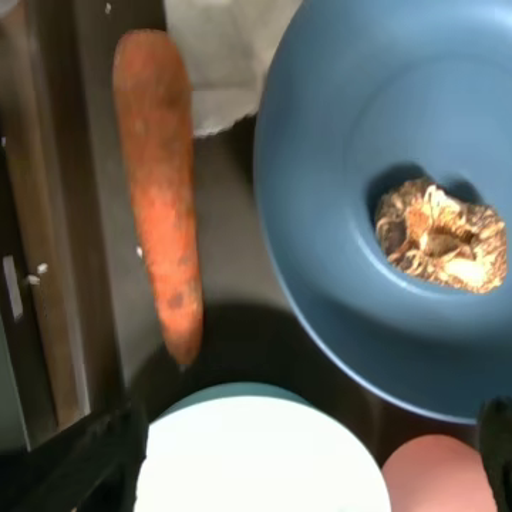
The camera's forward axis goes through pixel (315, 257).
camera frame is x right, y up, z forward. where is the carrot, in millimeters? [-61, 68, 168]
